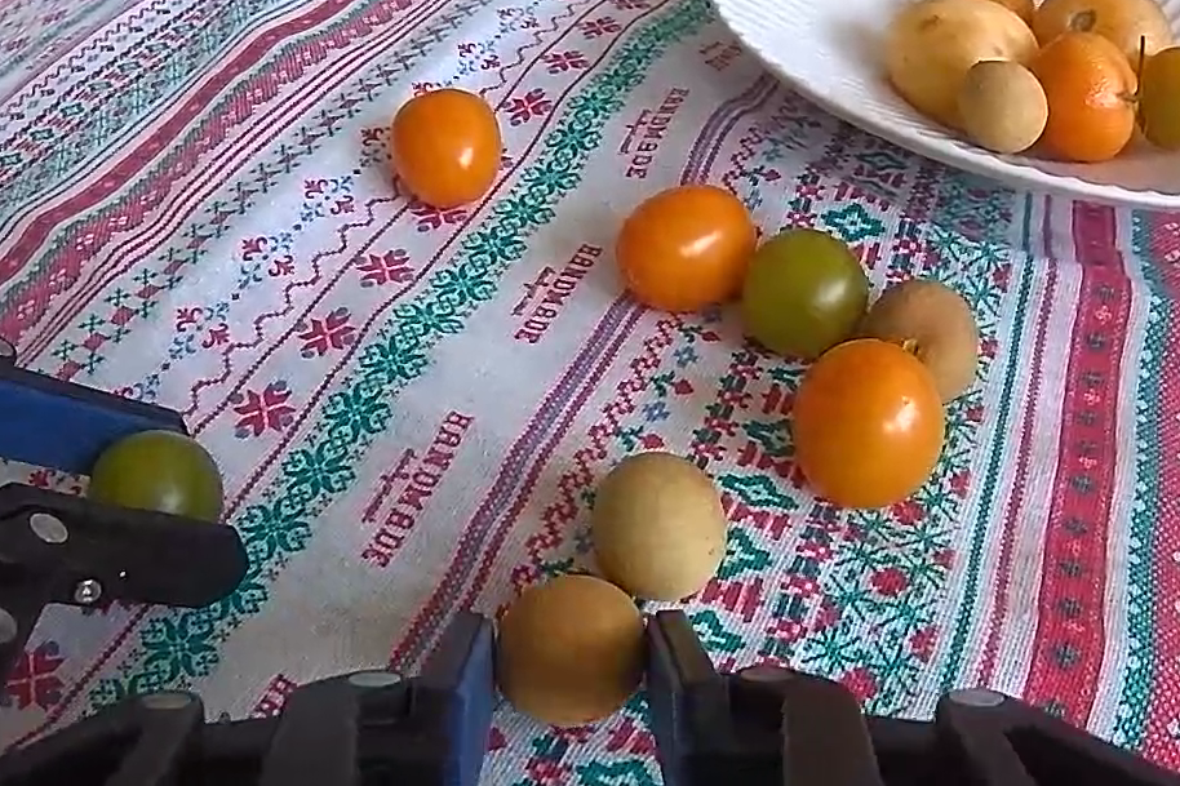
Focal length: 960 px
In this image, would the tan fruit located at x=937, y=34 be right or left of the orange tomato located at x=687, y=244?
Right.

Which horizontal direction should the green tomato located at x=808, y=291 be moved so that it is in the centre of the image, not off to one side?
Left.

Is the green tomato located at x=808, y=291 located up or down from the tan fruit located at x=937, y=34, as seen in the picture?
Down.

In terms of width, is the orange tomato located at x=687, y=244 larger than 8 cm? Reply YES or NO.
NO.

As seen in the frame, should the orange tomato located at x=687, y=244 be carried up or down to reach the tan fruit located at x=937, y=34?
Up.

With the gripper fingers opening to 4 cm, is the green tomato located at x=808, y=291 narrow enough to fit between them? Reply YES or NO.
YES.

